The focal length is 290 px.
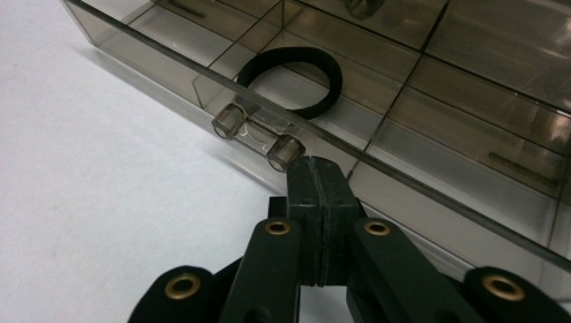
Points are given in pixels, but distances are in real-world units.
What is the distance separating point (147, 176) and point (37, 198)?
4.3cm

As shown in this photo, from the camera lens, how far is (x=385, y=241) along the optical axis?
0.06 metres

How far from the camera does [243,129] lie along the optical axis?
0.324 ft

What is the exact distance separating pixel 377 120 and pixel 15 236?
0.504 feet

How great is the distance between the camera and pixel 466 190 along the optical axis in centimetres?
11.9

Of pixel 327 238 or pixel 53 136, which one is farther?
pixel 53 136

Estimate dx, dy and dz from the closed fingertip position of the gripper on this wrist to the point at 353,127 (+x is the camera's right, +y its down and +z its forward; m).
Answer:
(0.022, -0.022, 0.021)

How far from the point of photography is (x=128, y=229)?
0.363 ft

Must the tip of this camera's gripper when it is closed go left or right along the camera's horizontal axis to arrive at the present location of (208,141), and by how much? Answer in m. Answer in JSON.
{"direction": "left", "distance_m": 0.043}

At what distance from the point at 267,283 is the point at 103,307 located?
80 millimetres

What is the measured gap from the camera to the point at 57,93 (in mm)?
141

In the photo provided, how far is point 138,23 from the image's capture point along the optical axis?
0.17 m

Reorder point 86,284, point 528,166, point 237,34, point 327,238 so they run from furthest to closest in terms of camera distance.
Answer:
1. point 237,34
2. point 528,166
3. point 86,284
4. point 327,238

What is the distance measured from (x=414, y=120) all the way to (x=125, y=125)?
0.13m

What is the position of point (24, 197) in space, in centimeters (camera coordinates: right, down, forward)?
(-10.4, 1.4, 11.6)

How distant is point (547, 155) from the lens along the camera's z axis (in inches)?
4.97

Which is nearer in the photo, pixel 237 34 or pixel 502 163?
pixel 502 163

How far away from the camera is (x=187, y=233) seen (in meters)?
0.11

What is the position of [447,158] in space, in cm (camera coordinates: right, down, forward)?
(7.1, -0.1, 12.6)

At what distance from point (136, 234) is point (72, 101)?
0.08m

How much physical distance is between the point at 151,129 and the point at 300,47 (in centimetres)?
8.3

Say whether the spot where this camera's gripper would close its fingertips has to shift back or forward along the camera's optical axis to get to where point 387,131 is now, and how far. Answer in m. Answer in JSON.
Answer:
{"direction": "forward", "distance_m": 0.020}

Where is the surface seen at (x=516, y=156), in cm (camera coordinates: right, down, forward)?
(10.0, -0.2, 12.6)

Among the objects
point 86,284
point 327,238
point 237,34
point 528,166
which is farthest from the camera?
point 237,34

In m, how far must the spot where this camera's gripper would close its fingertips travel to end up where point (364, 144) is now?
0.03

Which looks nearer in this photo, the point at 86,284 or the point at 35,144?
the point at 86,284

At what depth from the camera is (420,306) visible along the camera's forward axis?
0.05 metres
